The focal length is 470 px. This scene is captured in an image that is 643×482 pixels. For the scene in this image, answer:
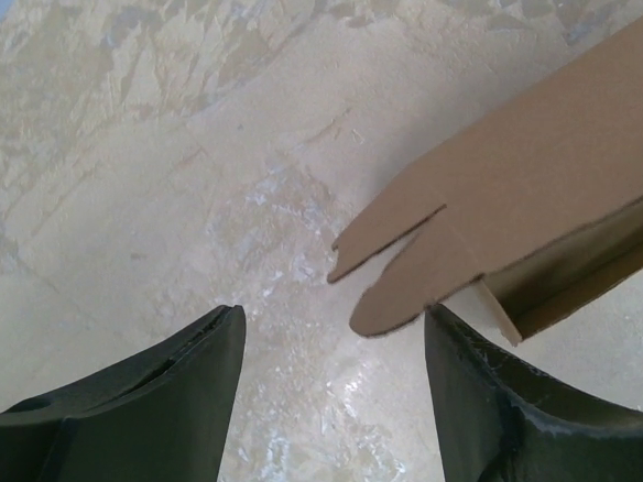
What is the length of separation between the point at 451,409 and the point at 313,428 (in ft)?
0.620

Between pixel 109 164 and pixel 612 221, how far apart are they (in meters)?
0.303

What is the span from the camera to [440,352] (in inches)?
4.66

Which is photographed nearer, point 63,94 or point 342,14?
point 342,14

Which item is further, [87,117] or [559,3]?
[87,117]

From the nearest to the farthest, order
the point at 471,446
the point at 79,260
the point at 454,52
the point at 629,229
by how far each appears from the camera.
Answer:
the point at 471,446 < the point at 629,229 < the point at 454,52 < the point at 79,260

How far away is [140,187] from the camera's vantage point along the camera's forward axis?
310mm

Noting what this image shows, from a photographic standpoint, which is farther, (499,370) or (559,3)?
(559,3)

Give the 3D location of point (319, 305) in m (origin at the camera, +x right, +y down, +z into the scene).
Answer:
(0.000, 0.038, 0.279)

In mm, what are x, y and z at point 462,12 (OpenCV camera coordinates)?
(80, -129, 261)

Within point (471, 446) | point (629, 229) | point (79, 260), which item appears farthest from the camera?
point (79, 260)

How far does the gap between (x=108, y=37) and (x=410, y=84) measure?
201mm

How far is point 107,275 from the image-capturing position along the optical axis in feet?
1.031

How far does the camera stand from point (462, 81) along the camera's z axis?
26.0 cm

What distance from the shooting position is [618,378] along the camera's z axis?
0.780ft

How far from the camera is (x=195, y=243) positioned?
0.981ft

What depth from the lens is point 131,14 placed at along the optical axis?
0.314 m

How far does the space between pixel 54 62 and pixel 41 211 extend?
3.96 inches

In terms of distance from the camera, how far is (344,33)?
10.94 inches

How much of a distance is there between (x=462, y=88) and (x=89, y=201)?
24.5cm

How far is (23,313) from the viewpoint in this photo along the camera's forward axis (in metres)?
0.330

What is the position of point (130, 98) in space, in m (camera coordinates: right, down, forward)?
(-0.122, -0.092, 0.313)

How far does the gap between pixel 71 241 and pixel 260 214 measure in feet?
0.434
